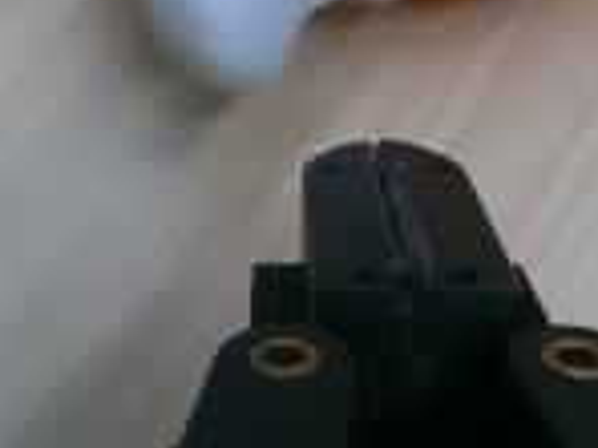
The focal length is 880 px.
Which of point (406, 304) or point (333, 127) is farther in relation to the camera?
point (333, 127)

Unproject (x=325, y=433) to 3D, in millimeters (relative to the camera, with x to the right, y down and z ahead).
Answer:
(2, 15, 64)

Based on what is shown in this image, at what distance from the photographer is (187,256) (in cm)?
14.2

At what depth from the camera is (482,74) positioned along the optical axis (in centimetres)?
16.1

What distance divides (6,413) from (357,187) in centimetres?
6.8

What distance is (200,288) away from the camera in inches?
5.53

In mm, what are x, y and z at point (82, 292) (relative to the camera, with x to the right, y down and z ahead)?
(-34, 11, 138)

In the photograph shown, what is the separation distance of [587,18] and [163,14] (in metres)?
0.09

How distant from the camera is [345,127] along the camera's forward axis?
154mm

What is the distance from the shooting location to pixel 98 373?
0.13 meters

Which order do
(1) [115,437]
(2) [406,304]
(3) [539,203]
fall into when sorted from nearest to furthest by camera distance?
(2) [406,304]
(1) [115,437]
(3) [539,203]

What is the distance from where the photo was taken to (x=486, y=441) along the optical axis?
0.08 metres

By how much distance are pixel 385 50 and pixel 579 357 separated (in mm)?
97

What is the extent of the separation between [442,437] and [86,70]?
0.10m

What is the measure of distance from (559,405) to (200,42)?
82 millimetres

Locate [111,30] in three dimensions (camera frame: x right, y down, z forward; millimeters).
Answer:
(-34, -35, 156)

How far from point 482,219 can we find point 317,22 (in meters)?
0.08

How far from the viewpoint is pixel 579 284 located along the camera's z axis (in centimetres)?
14.8

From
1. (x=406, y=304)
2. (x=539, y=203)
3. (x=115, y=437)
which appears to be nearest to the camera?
(x=406, y=304)

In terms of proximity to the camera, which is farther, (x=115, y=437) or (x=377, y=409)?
(x=115, y=437)

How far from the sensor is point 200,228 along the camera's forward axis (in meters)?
0.14

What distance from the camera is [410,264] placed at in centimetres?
8.2
